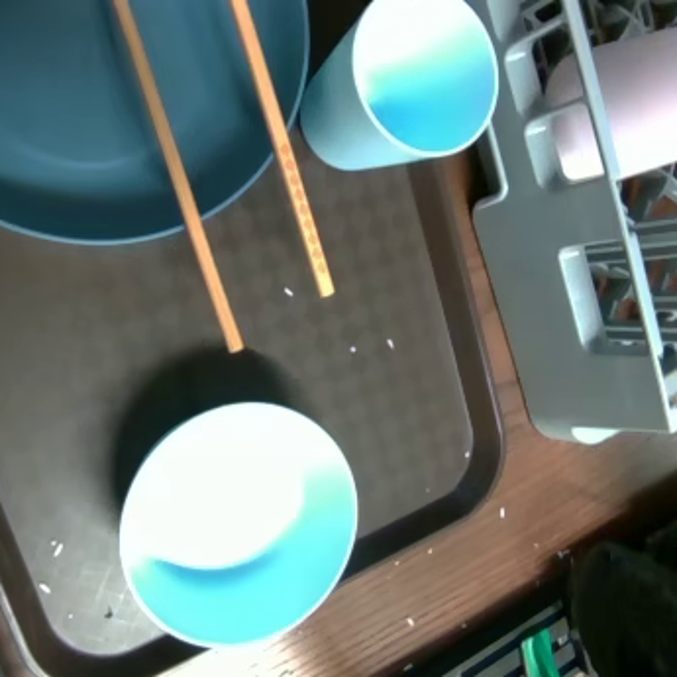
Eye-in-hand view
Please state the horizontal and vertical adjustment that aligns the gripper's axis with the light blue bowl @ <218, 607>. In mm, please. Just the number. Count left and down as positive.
[+26, +190]
